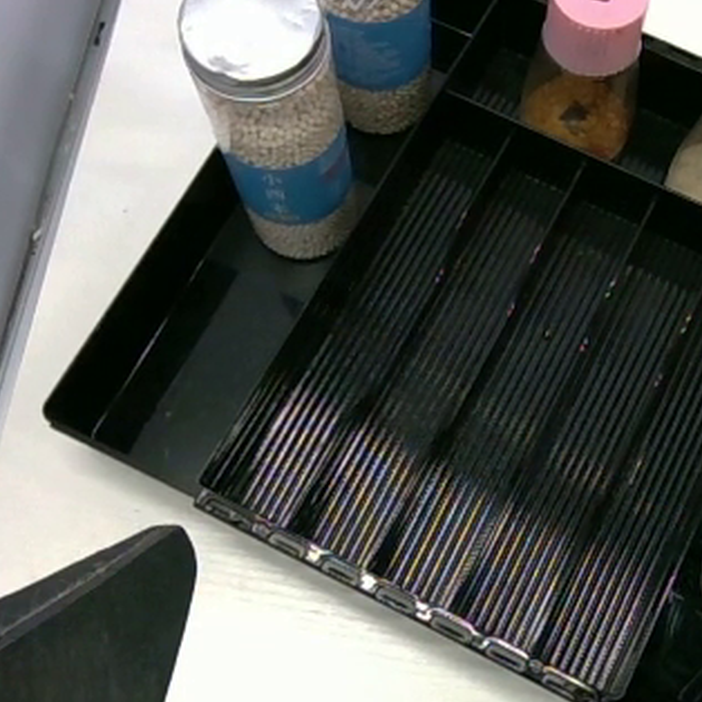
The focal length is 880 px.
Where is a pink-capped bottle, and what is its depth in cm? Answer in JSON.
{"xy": [582, 86], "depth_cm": 43.0}
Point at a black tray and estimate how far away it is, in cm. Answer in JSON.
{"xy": [517, 401], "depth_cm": 44.4}
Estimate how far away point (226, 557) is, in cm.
43.3
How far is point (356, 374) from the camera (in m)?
0.44
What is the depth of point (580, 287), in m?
0.46
